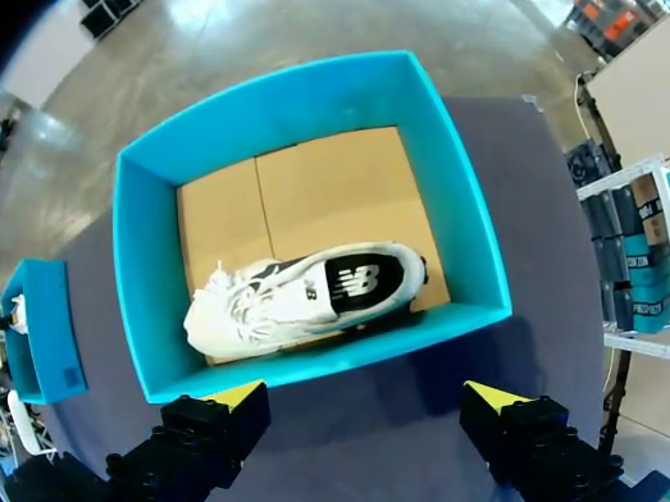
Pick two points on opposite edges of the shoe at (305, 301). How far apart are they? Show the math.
Real size ≈ 7.3 cm
Edges: (299, 258), (311, 337)
Size in pixels = sqrt((311 - 299)^2 + (337 - 258)^2) = 80 px
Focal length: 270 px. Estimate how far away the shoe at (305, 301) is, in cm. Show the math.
Distance = focal length * real size / size in pixels = 270 * 7.3 / 80 = 24.6 cm
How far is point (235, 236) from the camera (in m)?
0.334
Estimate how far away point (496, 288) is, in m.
0.219
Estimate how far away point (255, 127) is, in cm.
27.4
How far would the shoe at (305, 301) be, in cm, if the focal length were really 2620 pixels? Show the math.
Distance = focal length * real size / size in pixels = 2620 * 7.3 / 80 = 239.1 cm
